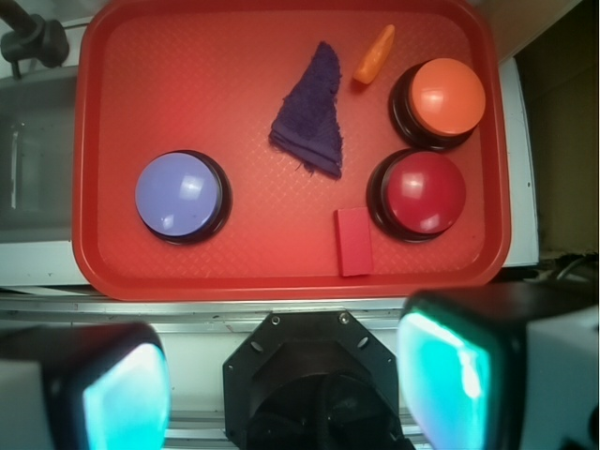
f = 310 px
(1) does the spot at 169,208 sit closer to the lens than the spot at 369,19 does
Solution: Yep.
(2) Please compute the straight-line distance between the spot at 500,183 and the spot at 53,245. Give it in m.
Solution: About 0.429 metres.
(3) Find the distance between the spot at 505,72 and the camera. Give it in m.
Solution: About 0.300 metres.
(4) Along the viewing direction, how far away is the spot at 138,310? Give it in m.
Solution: About 0.279 metres.
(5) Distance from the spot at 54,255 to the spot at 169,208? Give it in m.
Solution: About 0.141 metres.
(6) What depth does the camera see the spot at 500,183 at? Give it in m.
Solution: About 0.274 metres.
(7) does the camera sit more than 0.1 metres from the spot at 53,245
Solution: Yep.
